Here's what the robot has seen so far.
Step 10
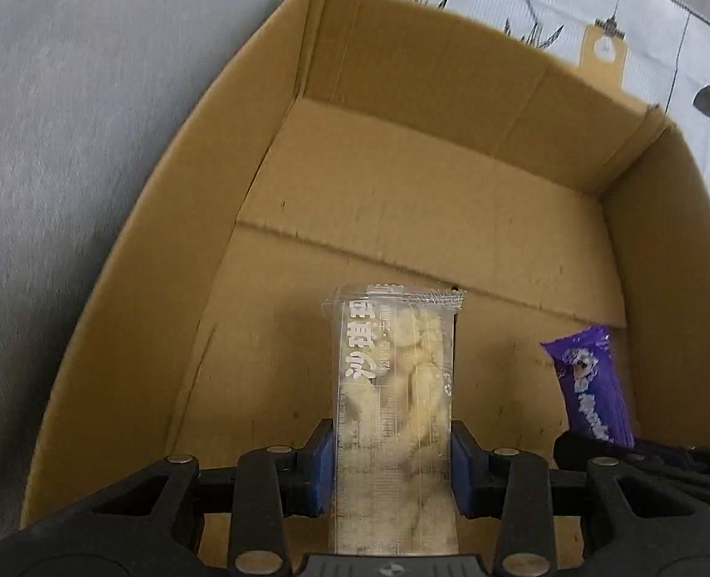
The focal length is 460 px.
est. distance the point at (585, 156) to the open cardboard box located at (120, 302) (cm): 32
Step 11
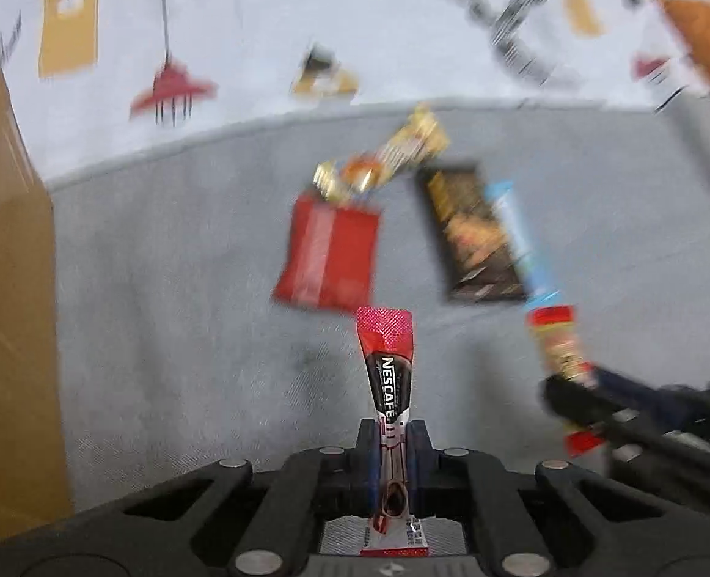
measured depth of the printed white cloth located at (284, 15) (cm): 38
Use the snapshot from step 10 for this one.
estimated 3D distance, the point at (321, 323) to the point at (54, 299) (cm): 14
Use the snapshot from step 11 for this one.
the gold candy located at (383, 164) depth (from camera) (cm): 31
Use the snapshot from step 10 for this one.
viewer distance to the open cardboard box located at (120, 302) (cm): 13
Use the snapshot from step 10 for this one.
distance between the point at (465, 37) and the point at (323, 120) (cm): 11
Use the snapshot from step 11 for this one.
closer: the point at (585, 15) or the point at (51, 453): point at (51, 453)
